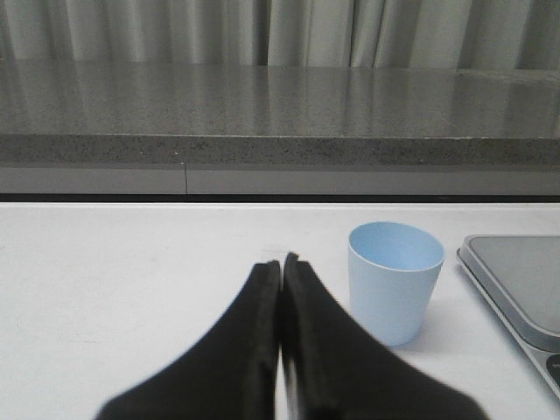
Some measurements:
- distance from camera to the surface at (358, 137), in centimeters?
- 55.6 centimeters
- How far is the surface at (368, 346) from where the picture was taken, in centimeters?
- 7.6 centimeters
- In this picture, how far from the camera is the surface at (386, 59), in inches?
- 45.1 inches
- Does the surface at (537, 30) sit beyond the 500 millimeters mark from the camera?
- yes
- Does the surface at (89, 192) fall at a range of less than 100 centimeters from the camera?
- yes
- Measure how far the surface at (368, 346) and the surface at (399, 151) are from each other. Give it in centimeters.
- 51.5 centimeters
